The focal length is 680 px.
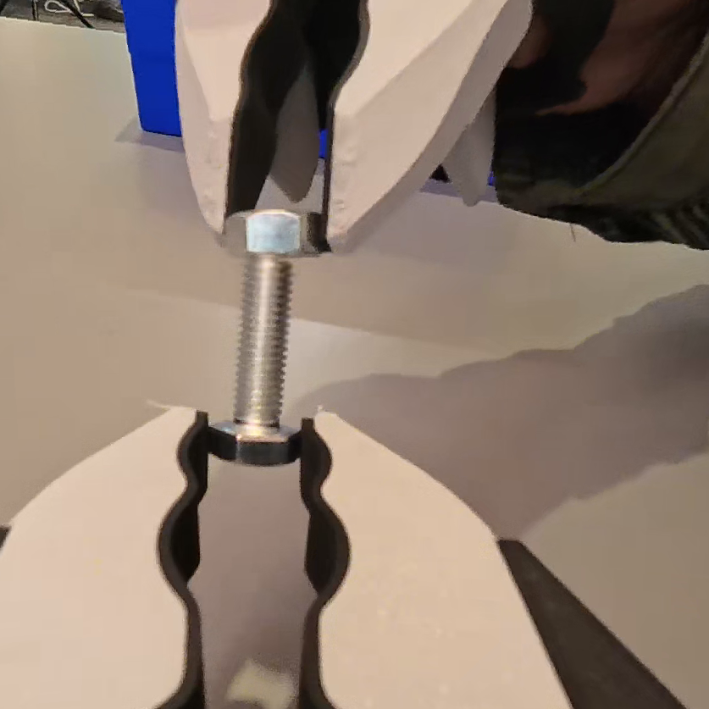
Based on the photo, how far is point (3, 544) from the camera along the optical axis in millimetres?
82

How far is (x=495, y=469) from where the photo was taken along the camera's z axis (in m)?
0.283

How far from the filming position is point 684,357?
375 mm

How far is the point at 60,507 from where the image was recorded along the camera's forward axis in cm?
9.0

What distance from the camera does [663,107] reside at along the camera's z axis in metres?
0.240

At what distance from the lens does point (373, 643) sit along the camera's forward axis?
0.075 meters

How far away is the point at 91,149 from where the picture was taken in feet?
1.598
